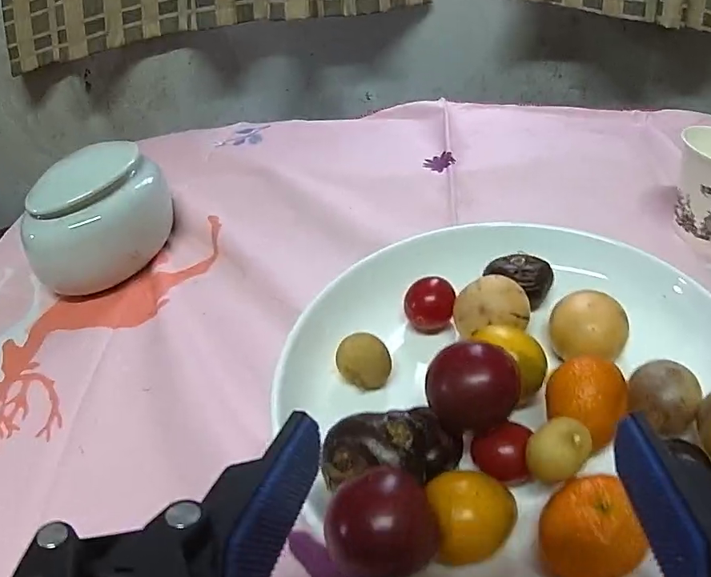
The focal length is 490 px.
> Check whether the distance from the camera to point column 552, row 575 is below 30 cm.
Yes.
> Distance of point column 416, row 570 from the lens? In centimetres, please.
14.2 cm, roughly.
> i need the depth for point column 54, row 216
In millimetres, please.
About 314 mm from the camera.
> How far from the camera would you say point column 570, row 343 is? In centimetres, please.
Somewhere near 23.8 cm.
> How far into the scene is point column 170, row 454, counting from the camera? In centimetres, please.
Depth: 23.7 cm.
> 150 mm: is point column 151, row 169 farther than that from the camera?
Yes.
